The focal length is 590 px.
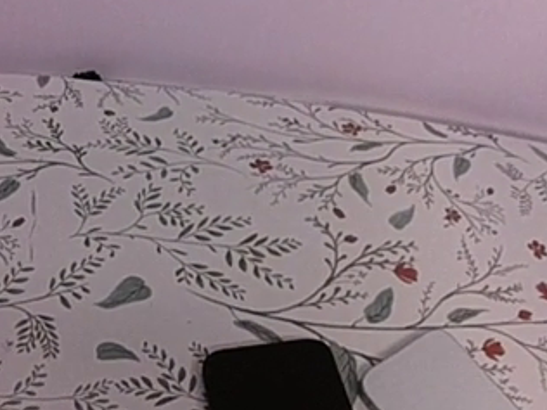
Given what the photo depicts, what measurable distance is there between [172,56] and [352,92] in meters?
0.158

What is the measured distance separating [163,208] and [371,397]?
0.577 feet

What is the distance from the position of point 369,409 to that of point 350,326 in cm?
5.4

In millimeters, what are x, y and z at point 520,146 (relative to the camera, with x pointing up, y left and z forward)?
(54, -221, 498)

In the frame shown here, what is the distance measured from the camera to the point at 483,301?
36.3 cm

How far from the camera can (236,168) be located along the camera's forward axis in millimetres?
413

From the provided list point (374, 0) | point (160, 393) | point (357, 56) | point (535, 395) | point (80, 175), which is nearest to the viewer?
point (160, 393)

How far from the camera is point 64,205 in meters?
0.364

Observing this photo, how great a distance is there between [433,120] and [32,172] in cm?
35.1

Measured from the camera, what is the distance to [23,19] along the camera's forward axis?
44.4 centimetres

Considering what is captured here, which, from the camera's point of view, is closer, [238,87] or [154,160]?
[154,160]

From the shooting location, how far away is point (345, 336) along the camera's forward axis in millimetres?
329

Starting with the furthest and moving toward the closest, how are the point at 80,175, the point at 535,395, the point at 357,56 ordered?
the point at 357,56 → the point at 80,175 → the point at 535,395

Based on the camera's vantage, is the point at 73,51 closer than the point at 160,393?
No

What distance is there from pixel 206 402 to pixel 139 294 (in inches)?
2.98

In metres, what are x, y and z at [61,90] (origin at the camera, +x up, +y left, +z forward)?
(0.092, 0.170, 0.448)

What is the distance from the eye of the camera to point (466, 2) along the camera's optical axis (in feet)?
1.462

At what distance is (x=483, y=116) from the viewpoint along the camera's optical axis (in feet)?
1.726

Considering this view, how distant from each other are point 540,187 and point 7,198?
410 mm

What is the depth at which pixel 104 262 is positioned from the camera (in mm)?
339

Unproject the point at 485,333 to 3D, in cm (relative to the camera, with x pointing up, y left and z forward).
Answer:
(-7.9, -13.2, 34.5)

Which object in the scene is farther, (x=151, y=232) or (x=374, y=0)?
(x=374, y=0)

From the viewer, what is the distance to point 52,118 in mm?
423
